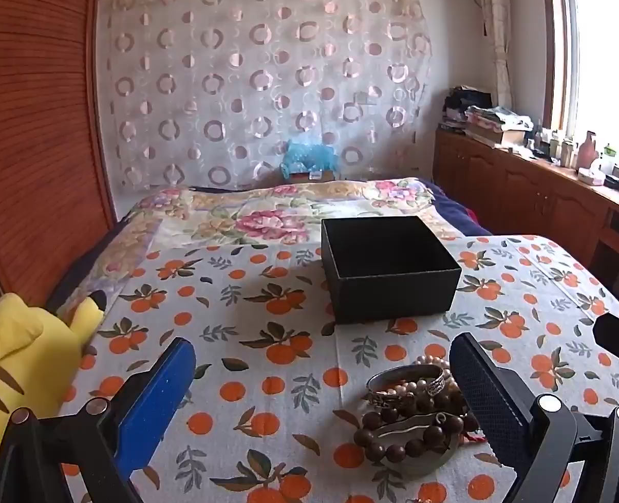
**Is the point at (335, 190) farther from the camera than the point at (186, 289), or is it the other way around?**
The point at (335, 190) is the farther one.

**Is the point at (75, 234) or is the point at (407, 183) the farther one from the camera?**
The point at (407, 183) is further away.

**hey which is further back, the point at (408, 149) or the point at (404, 483)**
Probably the point at (408, 149).

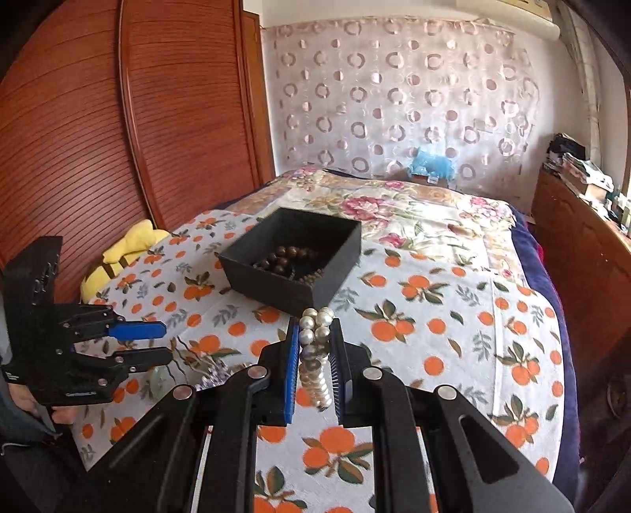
**Is the point at (278, 58) farther from the camera than the point at (419, 366), or is it the other way around?**
The point at (278, 58) is the farther one.

**Is the point at (364, 203) or is the point at (370, 97) the farther one from the camera?**
The point at (370, 97) is further away.

**hey which is further back, the point at (449, 412) or the point at (391, 343)**
Probably the point at (391, 343).

